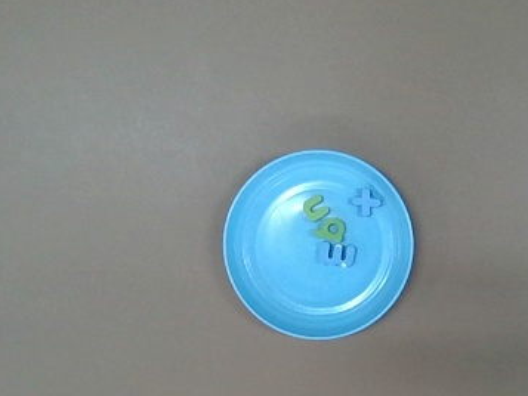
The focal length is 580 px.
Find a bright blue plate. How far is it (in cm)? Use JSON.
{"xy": [317, 234], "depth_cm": 62.0}
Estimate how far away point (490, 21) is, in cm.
59.1
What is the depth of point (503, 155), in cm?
61.1
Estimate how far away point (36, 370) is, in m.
0.656
